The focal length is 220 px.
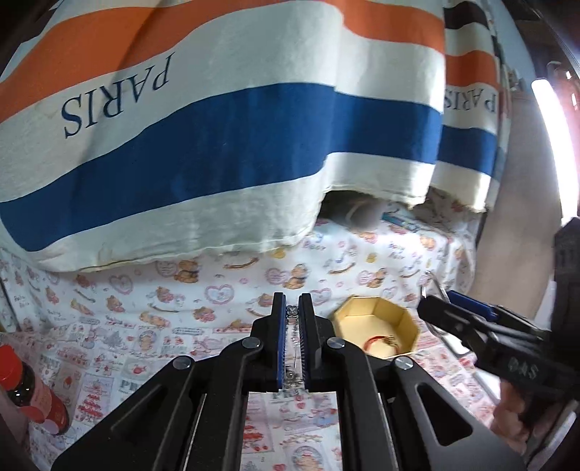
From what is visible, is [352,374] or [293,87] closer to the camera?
[352,374]

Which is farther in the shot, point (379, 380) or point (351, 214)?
point (351, 214)

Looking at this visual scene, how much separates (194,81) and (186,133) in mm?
40

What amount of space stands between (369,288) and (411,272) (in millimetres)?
79

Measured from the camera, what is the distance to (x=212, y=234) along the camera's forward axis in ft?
0.489

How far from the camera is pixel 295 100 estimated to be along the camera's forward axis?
0.118 metres

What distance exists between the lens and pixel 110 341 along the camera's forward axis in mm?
207

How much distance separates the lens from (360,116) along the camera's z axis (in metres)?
0.198

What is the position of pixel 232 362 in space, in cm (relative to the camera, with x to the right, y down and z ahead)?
(-2.0, 4.2, 6.8)

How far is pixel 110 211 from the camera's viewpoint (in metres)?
0.144

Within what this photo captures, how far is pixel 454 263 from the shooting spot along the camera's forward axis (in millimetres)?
355

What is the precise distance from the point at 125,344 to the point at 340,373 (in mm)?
291

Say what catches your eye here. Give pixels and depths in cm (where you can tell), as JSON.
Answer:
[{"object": "thin chain", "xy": [291, 362]}, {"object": "box", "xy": [375, 332], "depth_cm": 30.1}]

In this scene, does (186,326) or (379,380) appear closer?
(379,380)

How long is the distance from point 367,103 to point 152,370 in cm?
38.2

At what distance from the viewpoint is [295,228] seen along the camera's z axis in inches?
6.19

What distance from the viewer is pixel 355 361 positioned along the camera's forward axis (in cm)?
6.7

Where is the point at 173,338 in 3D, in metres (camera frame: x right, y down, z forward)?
(-0.152, 0.127, 0.245)
